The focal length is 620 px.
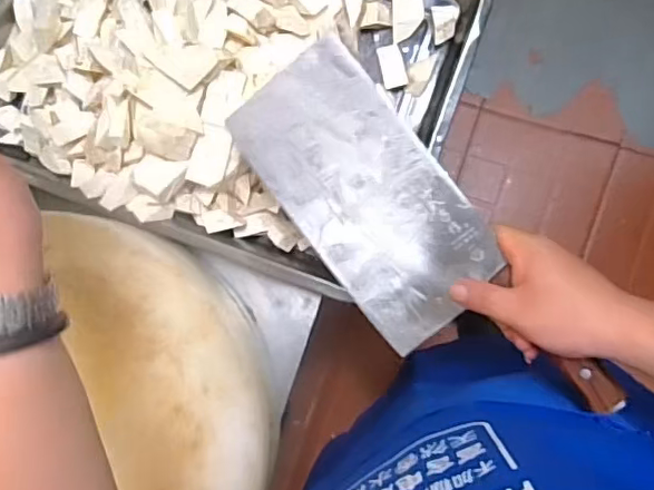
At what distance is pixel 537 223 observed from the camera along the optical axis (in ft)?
4.17

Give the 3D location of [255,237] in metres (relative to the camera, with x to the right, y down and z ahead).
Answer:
(-0.069, -0.007, 0.603)

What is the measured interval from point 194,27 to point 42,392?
345mm

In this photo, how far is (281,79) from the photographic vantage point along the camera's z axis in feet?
1.60

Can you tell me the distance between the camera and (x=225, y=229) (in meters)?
0.58

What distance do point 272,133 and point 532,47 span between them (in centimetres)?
96.1

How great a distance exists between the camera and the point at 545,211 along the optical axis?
4.183 feet

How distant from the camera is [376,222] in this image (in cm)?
48.4

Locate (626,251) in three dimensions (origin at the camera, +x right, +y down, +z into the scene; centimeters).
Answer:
(60.6, 1.2, 126.1)

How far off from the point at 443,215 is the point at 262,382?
225mm

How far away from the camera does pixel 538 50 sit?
4.180 feet

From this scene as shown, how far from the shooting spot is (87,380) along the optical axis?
0.55 meters

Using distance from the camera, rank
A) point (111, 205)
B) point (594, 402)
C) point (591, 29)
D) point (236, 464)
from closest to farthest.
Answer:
point (594, 402) < point (236, 464) < point (111, 205) < point (591, 29)

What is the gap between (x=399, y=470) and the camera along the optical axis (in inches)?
15.09

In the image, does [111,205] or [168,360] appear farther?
[111,205]

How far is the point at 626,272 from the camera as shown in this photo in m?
1.26

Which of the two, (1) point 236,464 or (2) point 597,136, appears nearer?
(1) point 236,464

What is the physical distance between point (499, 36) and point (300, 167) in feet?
3.11

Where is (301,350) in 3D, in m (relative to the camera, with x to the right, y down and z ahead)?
(-0.025, 0.104, 0.618)

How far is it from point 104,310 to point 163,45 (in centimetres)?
23.4

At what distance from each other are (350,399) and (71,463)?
0.97m

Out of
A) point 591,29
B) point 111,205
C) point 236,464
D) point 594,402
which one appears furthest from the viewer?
point 591,29

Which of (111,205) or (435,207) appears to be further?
(111,205)
